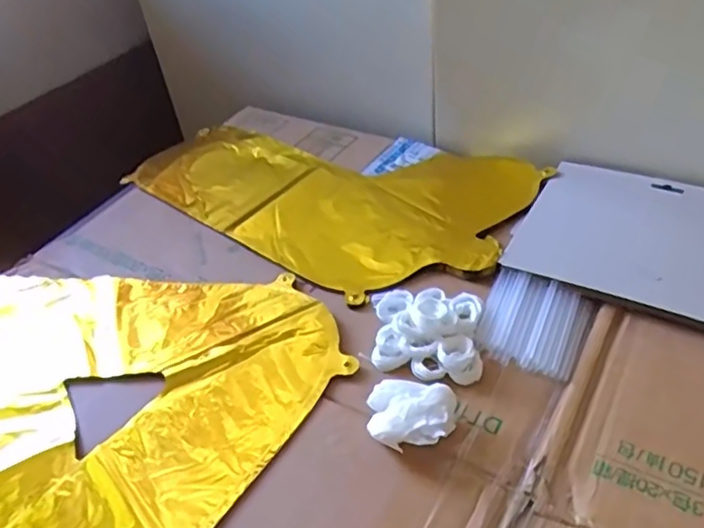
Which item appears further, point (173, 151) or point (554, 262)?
point (173, 151)

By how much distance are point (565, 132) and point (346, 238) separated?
29.8 centimetres

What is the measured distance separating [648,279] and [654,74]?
0.322 m

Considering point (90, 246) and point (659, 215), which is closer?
point (659, 215)

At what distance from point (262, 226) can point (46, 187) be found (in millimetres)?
660

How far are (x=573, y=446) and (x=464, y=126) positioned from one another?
0.369m

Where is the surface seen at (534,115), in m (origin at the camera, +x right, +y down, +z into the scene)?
(0.198, -0.161, 0.670)

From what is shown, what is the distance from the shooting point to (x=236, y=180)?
64.7 cm

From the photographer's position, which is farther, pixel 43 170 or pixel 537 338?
pixel 43 170

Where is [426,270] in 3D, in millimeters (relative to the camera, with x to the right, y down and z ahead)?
(61, 5, 512)

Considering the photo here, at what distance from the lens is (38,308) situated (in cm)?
52.8

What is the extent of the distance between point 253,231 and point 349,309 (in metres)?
0.133

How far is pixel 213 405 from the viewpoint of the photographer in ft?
1.406

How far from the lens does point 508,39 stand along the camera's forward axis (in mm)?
635

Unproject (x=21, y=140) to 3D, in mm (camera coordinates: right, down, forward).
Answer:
(-510, -191, 954)

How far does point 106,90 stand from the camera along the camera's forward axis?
1.044 m

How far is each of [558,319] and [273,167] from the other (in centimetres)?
34.3

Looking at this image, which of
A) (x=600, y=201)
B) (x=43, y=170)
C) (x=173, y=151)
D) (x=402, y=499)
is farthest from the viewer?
(x=43, y=170)

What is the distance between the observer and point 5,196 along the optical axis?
0.997 metres

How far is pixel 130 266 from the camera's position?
0.557 meters

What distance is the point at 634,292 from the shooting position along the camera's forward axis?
18.38 inches

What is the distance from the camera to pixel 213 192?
0.637m

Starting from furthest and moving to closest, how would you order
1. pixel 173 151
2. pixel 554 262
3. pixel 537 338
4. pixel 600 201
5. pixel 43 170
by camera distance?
1. pixel 43 170
2. pixel 173 151
3. pixel 600 201
4. pixel 554 262
5. pixel 537 338
